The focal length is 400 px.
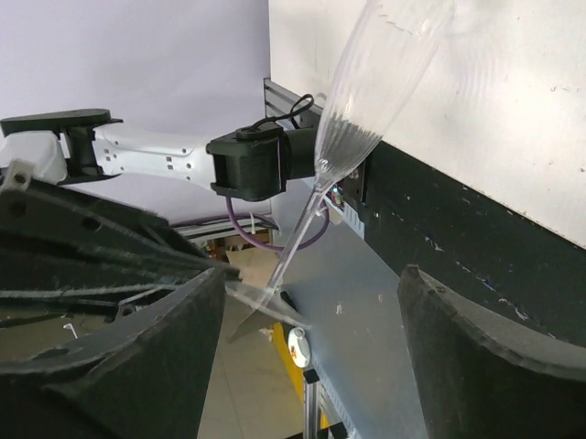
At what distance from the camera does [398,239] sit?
0.399m

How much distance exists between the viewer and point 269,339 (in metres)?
3.221

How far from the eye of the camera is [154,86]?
0.711 meters

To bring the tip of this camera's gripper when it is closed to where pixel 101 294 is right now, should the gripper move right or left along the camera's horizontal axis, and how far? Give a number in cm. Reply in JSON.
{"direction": "left", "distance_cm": 11.0}

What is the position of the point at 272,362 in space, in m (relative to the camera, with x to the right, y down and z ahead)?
(-0.154, 1.096, 3.022)

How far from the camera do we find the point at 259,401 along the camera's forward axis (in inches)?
107.19

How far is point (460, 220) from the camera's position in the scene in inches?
12.21

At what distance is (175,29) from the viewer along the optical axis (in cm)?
67.6

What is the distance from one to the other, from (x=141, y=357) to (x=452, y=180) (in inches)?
11.35

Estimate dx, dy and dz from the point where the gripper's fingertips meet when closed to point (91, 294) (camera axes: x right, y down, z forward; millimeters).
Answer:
(-114, 20, 65)

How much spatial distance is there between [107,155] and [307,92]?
0.934 ft

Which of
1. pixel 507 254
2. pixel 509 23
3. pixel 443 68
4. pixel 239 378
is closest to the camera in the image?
pixel 509 23

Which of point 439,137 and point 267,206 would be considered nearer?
point 439,137

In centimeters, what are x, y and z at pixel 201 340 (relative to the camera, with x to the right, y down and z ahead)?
(-2.6, 3.5, 11.6)

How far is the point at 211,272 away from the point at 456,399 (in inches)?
3.25

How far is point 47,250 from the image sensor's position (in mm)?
212

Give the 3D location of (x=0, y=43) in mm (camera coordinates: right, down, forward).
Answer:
(-434, -262, 613)

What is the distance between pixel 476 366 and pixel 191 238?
0.809m

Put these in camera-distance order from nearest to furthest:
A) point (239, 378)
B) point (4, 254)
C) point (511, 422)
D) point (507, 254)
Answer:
point (511, 422)
point (4, 254)
point (507, 254)
point (239, 378)

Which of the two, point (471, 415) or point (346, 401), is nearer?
point (471, 415)

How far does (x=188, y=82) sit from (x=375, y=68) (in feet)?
1.911

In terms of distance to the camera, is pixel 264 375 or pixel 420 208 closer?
pixel 420 208

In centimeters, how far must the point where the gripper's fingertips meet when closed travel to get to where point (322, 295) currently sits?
51.8

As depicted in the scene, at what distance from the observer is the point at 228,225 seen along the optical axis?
34.22 inches

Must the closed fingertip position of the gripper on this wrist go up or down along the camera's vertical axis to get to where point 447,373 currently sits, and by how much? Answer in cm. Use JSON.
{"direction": "down", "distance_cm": 1.9}

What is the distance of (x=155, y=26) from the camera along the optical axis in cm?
66.4

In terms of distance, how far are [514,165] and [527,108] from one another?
3.7 centimetres
